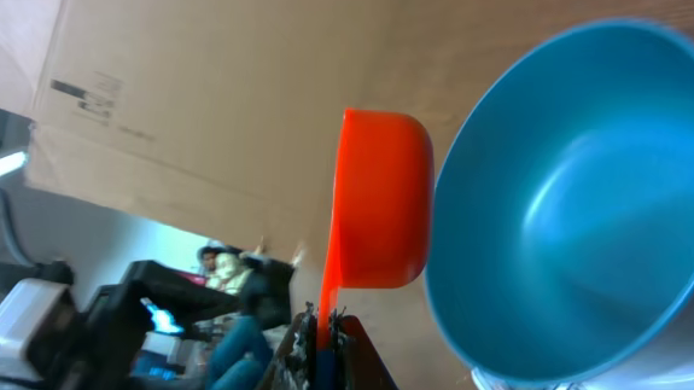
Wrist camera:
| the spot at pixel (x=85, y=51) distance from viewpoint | 879 mm |
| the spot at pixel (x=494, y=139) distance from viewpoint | 260 mm |
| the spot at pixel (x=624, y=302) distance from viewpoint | 197 mm |
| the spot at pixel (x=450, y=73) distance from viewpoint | 538 mm |
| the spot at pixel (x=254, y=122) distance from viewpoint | 958 mm |
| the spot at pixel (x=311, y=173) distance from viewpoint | 1021 mm |
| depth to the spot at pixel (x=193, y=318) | 305 mm |
